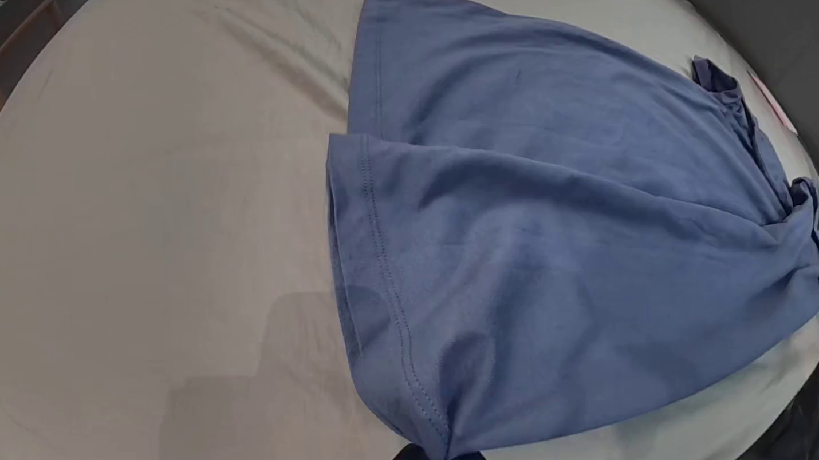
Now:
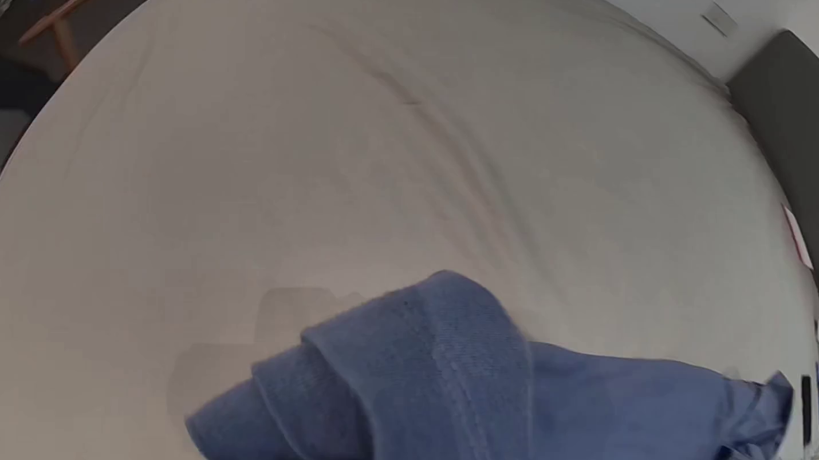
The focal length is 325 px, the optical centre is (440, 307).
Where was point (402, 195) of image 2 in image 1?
[244, 55]
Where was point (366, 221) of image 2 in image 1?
[205, 85]
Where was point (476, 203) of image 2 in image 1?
[325, 39]
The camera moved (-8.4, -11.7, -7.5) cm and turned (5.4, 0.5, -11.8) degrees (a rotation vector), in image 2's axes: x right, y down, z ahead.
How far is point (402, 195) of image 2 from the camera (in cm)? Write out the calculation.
Match in image 1: (244, 55)
Lens distortion: too large to triangulate
Estimated depth ≈ 27.2 cm
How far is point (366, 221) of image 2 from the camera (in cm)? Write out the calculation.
Match in image 1: (205, 85)
Lens distortion: too large to triangulate
Estimated depth ≈ 25.7 cm
